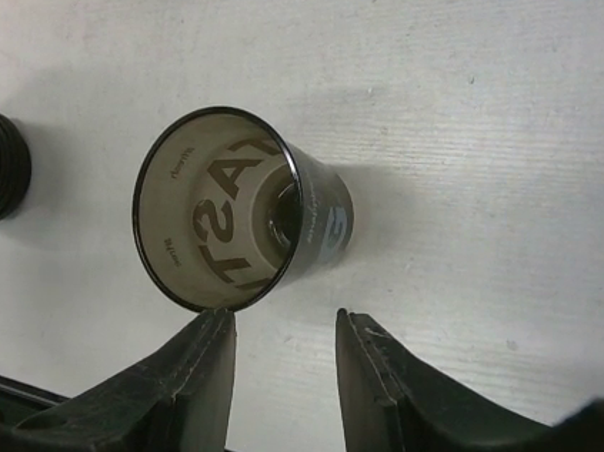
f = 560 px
Q1. If the end effector travels 200 millimetres straight along where it's pointed, does it stop short of the cup located at (x=237, y=214)? Return a boolean.
A1. False

Q2. Measure the sideways offset of the cup located at (x=237, y=214) from the jaws. Answer in millimeters.
A2. Left 24 millimetres.

